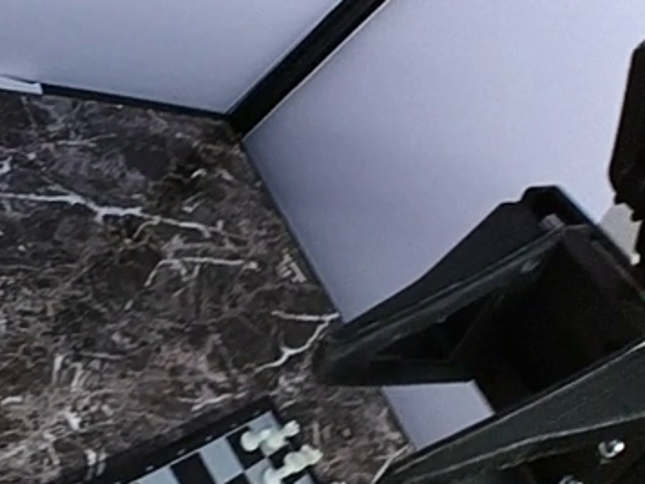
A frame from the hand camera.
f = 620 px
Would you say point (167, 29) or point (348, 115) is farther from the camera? Point (348, 115)
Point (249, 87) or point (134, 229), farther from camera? Point (249, 87)
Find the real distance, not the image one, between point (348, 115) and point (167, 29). 0.273 metres
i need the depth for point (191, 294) 0.563 metres
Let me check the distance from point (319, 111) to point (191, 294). 0.371 metres
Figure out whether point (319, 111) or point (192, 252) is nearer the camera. Point (192, 252)
